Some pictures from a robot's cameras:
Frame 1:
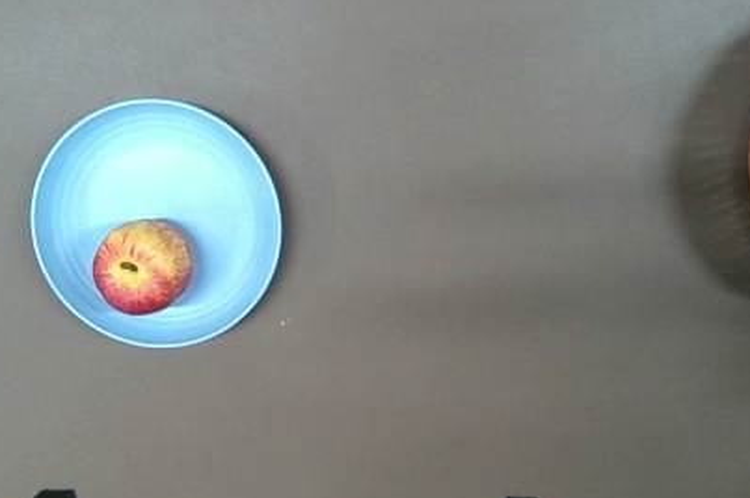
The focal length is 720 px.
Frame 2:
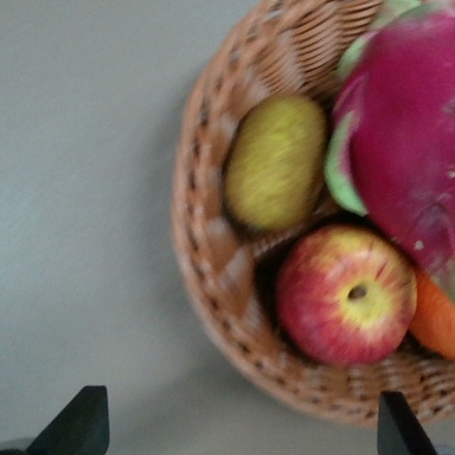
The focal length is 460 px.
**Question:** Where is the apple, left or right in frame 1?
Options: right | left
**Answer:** left

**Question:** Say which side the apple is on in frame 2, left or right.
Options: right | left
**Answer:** right

